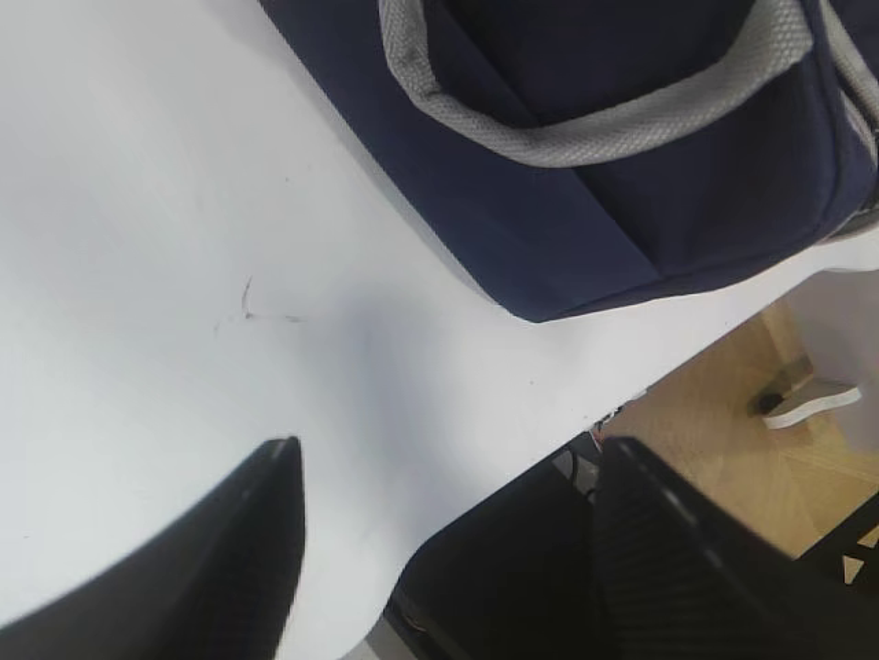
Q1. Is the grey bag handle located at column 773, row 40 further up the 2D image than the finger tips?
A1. Yes

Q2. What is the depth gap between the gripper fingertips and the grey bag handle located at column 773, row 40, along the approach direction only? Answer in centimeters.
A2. Around 7.1 cm

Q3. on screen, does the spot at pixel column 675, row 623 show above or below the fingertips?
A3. Below

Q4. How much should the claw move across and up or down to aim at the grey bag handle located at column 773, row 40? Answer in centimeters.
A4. 7.5 cm to the right / 7.4 cm up

